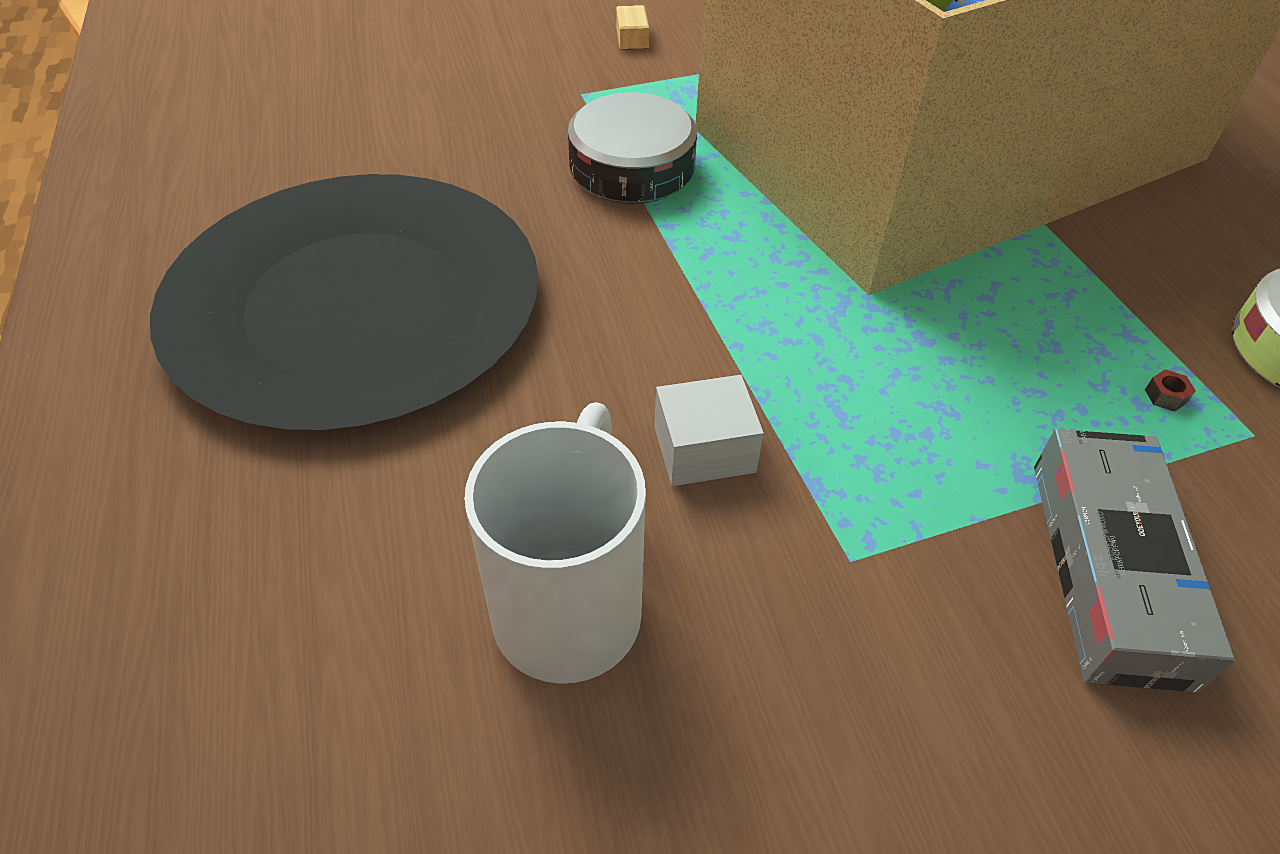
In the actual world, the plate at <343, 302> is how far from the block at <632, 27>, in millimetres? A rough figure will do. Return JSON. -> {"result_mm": 345}
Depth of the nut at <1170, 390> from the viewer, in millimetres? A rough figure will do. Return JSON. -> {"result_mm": 515}
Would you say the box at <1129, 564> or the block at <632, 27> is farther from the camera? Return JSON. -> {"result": "block"}
